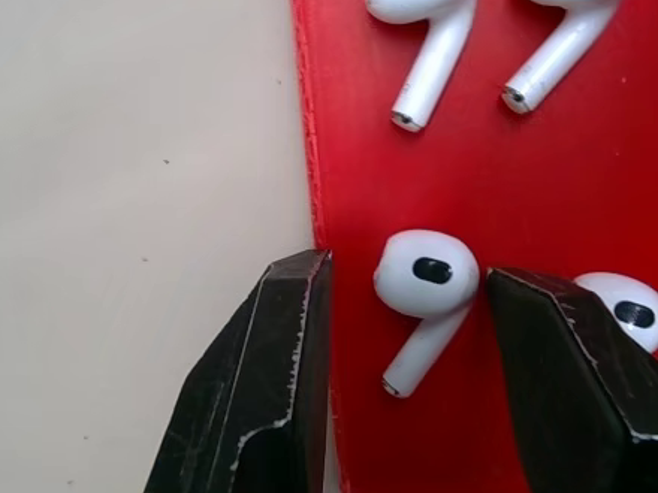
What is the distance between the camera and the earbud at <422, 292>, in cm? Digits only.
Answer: 9.5
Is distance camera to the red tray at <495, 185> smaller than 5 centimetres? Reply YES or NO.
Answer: NO.
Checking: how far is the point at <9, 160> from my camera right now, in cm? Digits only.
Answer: 11.1
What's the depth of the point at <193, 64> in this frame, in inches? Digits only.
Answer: 4.2
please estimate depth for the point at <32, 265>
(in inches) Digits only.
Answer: 4.5
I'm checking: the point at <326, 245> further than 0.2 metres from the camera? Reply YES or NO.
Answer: NO.
